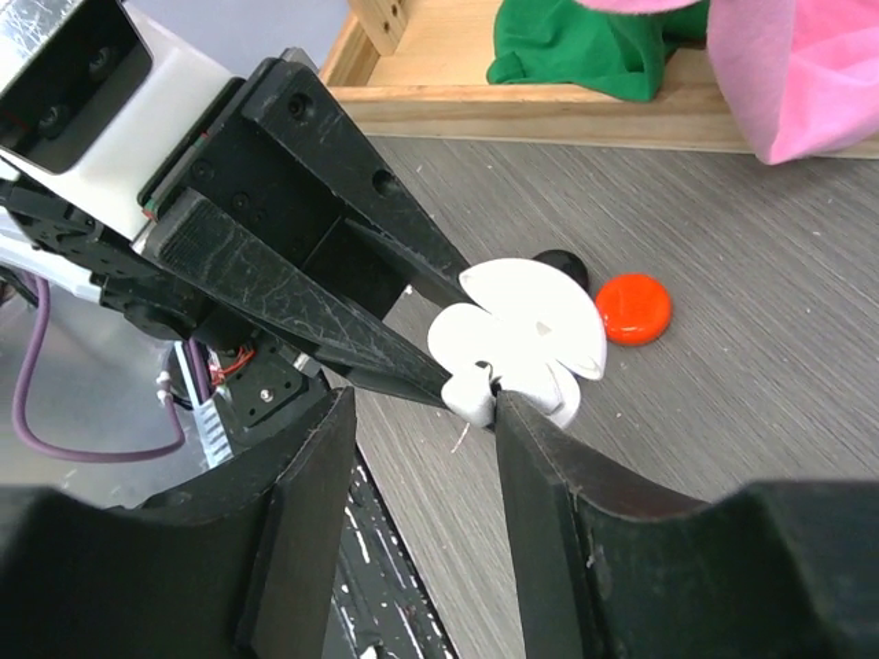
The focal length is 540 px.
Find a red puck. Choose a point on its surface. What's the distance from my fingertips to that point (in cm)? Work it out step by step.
Where the fingertips would meet: at (424, 400), depth ≈ 14.9 cm
Red puck: at (635, 308), depth ≈ 35.3 cm
Forward = object depth - fingertip depth = 35.3 - 14.9 = 20.4 cm
Right of the fingertips ≈ 13.5 cm
Down from the fingertips ≈ -3.6 cm
Total distance = sqrt(forward^2 + right^2 + down^2) = sqrt(20.4^2 + 13.5^2 + (-3.6)^2) = 24.7 cm
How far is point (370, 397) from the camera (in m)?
0.430
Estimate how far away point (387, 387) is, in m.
0.203
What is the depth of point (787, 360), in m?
0.325
